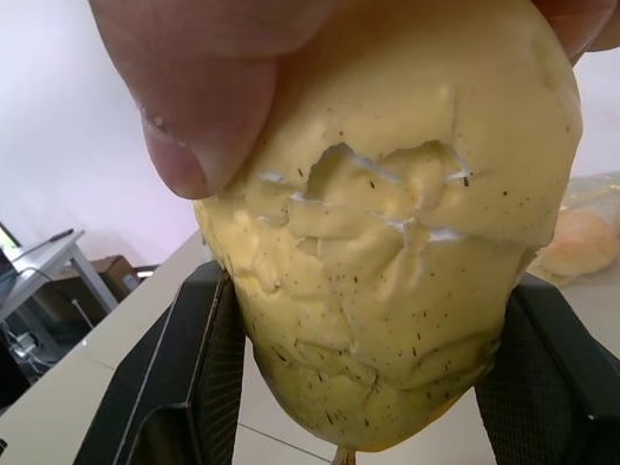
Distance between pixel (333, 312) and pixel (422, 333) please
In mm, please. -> 13 millimetres
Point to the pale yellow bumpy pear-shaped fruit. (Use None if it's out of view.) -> (396, 255)
